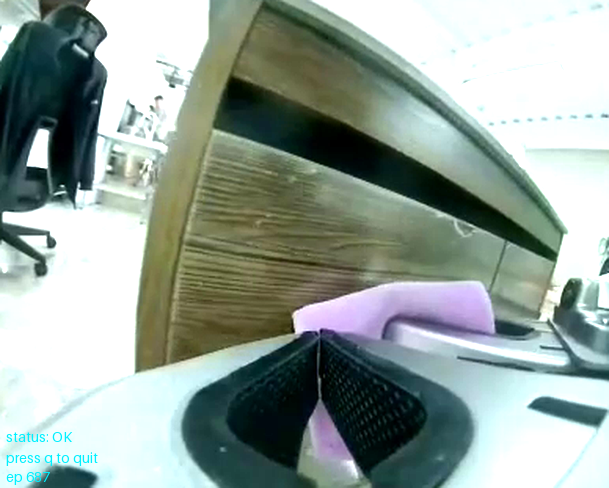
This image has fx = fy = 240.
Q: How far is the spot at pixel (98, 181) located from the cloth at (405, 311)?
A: Approx. 2.95 metres.
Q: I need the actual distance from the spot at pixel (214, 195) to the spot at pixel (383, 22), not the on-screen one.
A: Approx. 3.14 metres.
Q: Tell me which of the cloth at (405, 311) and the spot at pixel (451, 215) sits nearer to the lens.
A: The cloth at (405, 311).
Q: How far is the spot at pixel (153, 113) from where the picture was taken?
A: Approx. 2.13 metres.
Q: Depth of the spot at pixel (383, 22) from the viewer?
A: Approx. 1.90 metres.
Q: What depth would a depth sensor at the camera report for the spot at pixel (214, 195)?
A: Approx. 0.11 metres.
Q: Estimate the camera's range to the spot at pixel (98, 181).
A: Approx. 1.98 metres.
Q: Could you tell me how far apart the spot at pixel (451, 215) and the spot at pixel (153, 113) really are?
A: Approx. 2.99 metres.
